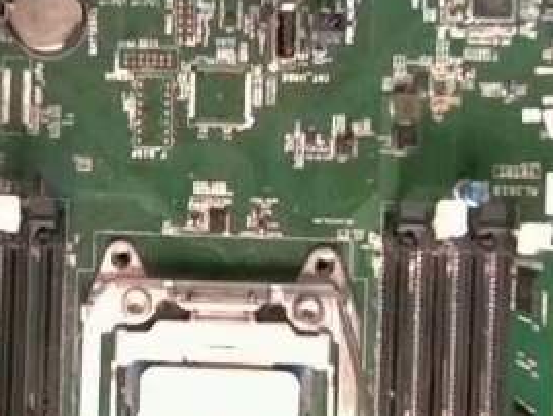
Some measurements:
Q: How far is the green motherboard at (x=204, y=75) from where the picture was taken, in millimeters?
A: Around 225 mm.
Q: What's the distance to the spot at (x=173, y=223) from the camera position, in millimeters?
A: 225 mm, roughly.
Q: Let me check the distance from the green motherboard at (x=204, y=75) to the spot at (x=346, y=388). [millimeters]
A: About 94 mm.
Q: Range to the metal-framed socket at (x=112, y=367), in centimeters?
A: About 21.9 cm.
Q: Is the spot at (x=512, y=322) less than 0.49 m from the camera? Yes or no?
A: Yes.
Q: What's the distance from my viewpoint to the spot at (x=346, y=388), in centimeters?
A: Depth: 22.9 cm.
